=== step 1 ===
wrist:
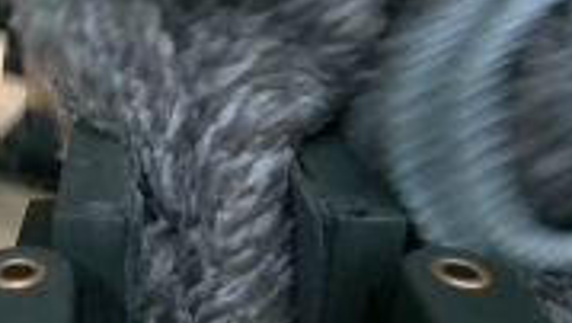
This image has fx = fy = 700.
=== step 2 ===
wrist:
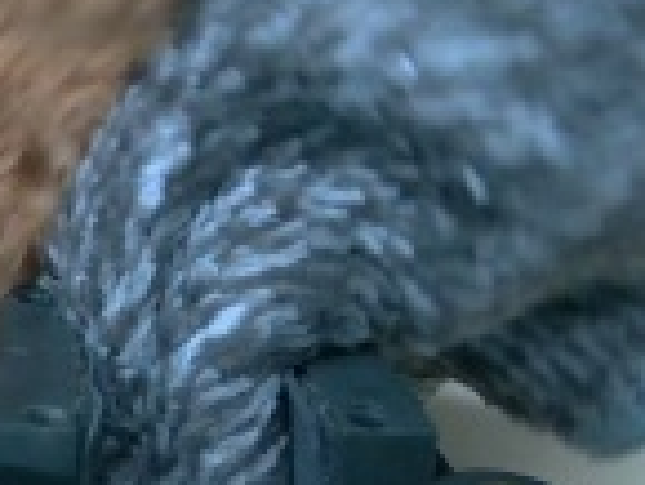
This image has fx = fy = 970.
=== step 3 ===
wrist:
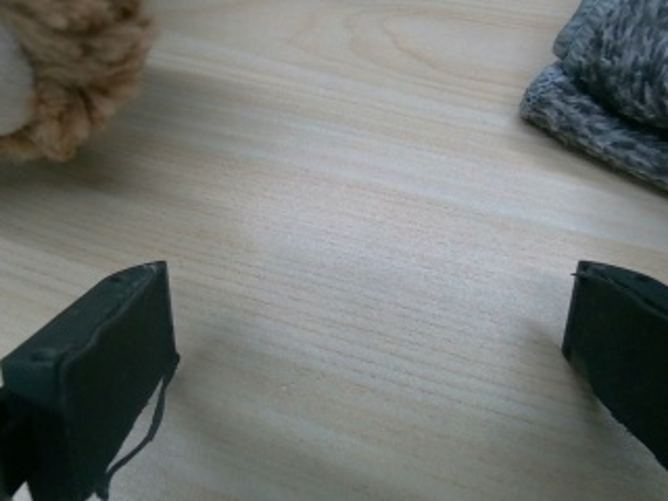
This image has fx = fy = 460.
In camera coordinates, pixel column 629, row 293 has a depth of 0.072 m.
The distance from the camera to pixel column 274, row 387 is 0.101 m.
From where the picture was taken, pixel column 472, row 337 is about 0.104 m away.
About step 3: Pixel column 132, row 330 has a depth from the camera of 0.072 m.
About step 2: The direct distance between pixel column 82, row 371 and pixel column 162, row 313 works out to 0.009 m.
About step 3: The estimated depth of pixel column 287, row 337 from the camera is 0.106 m.
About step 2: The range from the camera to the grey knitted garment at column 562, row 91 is 0.089 m.
